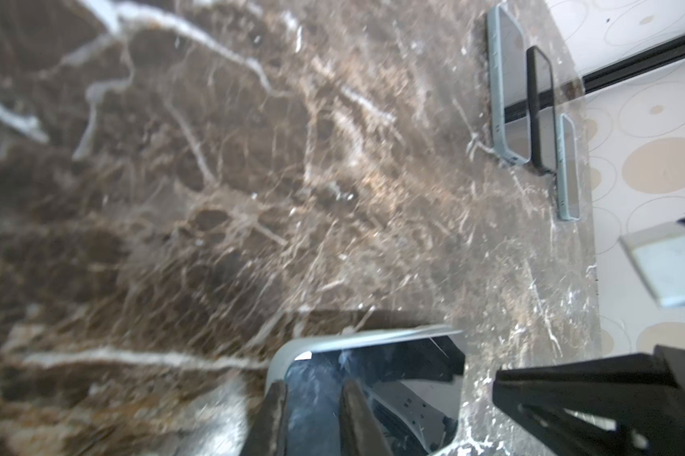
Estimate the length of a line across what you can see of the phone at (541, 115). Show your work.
Actual size ≈ 15.7 cm
Opposite edges: (538, 47), (545, 173)
Size in pixels = √((545 − 538)² + (173 − 47)²) = 126 px
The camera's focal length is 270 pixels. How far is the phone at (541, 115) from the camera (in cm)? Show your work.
Depth = focal length × actual size ÷ size in pixels = 270 × 15.7 ÷ 126 = 33.6 cm
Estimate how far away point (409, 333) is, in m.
0.160
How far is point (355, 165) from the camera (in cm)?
15.8
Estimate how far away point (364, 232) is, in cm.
15.9
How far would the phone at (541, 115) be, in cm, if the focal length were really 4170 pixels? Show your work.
Depth = focal length × actual size ÷ size in pixels = 4170 × 15.7 ÷ 126 = 519.6 cm
